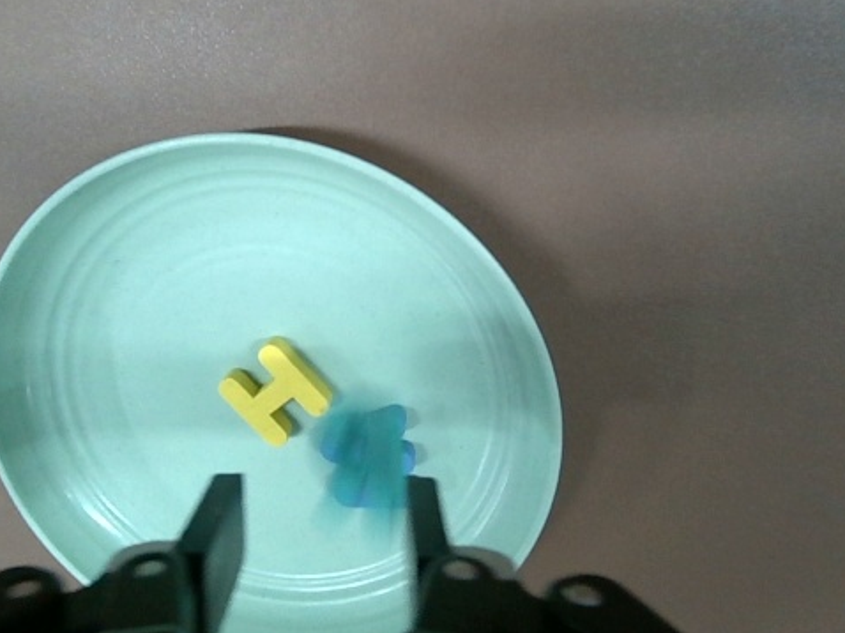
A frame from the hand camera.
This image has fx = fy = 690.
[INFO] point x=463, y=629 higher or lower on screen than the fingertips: Lower.
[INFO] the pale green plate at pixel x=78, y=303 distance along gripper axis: 3 inches.
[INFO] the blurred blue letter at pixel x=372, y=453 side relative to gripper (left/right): Right.
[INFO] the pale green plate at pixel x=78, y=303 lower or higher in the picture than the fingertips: Higher.
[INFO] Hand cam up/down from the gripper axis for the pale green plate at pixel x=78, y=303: Up.
